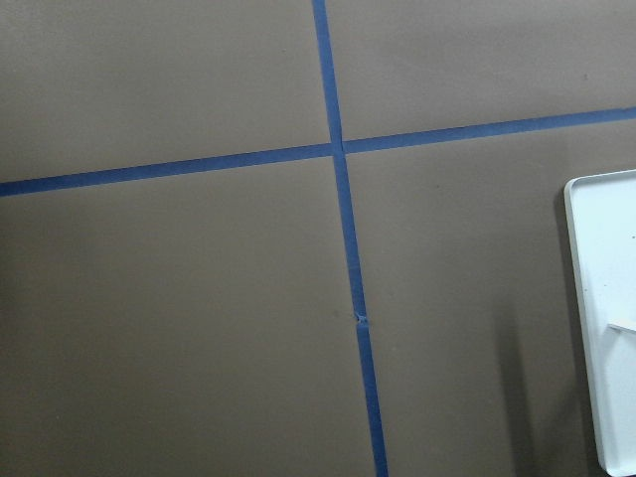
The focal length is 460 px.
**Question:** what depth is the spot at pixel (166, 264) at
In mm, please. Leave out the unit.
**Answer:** 350

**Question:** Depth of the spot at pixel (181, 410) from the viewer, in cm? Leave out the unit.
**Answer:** 35.1

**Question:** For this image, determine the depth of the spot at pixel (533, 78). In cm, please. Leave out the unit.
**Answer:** 36.6

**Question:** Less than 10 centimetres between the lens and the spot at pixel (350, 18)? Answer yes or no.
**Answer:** No.

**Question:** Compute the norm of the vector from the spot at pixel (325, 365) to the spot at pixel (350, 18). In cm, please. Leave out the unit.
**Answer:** 26.9

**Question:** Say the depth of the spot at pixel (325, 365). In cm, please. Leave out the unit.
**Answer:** 35.8

